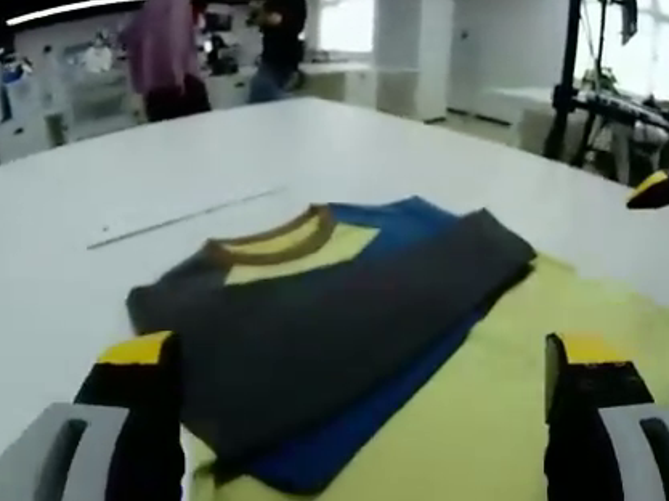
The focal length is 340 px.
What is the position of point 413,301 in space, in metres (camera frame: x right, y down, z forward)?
(0.057, 0.038, 0.244)

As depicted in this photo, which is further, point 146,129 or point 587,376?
point 146,129

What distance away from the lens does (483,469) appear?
0.445ft

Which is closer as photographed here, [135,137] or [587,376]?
[587,376]

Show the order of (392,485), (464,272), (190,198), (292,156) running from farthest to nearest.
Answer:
(292,156), (190,198), (464,272), (392,485)

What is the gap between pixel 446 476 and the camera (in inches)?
5.37

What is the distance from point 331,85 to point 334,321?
9.072ft

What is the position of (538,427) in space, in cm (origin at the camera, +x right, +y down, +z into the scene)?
(11.0, 10.7, 14.9)

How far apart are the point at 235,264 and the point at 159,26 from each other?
1834mm

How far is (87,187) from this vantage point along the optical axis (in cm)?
42.9

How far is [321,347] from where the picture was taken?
0.209m

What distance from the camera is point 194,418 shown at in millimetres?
157

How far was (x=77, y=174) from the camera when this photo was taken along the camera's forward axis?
0.475 m

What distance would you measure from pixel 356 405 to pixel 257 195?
0.300 metres

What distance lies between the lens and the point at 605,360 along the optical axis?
71mm

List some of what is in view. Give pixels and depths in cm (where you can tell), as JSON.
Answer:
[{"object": "wide white table", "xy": [26, 251]}, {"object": "white pillar", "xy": [417, 26], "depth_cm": 352.4}]

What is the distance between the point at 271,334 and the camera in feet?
0.714

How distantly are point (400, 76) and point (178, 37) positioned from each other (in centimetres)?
272.7
